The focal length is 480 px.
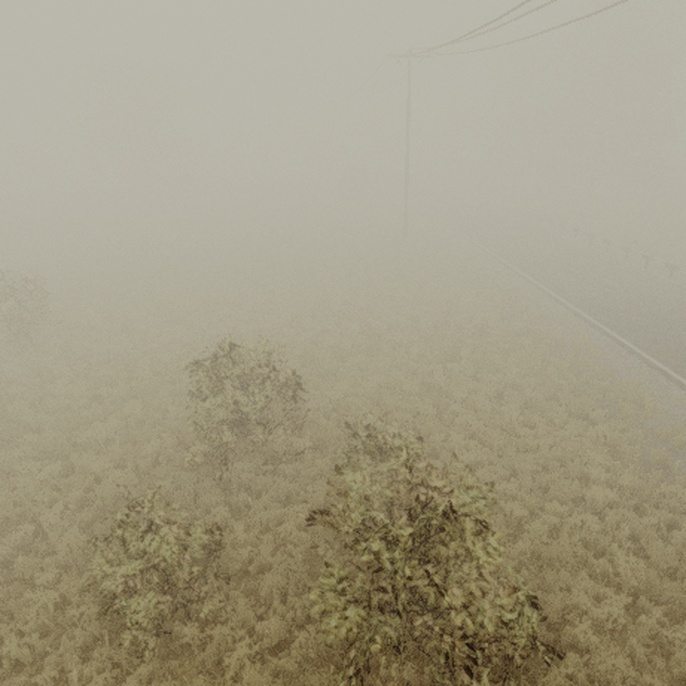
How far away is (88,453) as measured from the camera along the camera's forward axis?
40.3ft

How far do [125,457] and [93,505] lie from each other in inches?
71.9

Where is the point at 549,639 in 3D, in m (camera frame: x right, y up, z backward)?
(3.51, -5.02, -8.00)

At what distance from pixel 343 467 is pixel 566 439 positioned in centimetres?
620

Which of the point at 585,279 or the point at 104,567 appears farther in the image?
the point at 585,279

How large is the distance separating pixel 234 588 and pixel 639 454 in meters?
10.5

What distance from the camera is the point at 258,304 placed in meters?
22.9

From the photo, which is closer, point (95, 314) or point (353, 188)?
point (95, 314)

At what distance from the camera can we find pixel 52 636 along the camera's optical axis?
326 inches

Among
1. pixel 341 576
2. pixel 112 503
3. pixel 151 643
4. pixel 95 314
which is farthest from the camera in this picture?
pixel 95 314

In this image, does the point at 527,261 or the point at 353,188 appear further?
the point at 353,188

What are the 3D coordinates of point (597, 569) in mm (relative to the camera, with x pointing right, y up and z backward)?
(4876, -4328, -9045)

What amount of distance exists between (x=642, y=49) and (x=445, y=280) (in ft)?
112

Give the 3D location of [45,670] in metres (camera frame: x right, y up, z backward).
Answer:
(-4.71, -5.18, -7.54)

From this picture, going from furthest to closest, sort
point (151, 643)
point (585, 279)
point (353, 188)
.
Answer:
point (353, 188), point (585, 279), point (151, 643)
